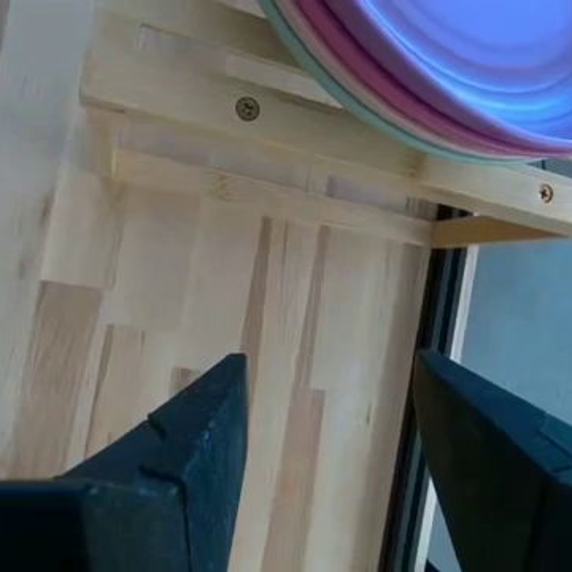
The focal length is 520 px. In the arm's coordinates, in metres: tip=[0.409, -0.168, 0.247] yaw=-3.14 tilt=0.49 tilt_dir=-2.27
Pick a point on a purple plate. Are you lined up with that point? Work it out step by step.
Purple plate: at (556, 73)
Going straight down, the gripper lands at: (179, 317)
Offset right in the image: about 0.102 m
Offset up in the image: about 0.094 m
Image right, in the arm's axes = (cos(yaw), sin(yaw)) = (cos(-3.14), sin(-3.14)) = (-1.000, -0.002)
Image up, in the arm's axes = (-sin(yaw), cos(yaw)) = (0.002, -1.000)
Move = offset right * image right + offset up * image up = 0.102 * (-1.000, -0.002) + 0.094 * (0.002, -1.000) = (-0.102, -0.094) m
Target = tip + move = (0.409, -0.168) + (-0.102, -0.094) = (0.307, -0.262) m
Length of the move = sqrt((-0.102)^2 + (-0.094)^2) = 0.139 m
Lined up (within 0.02 m)? 0.139 >= 0.02, so no
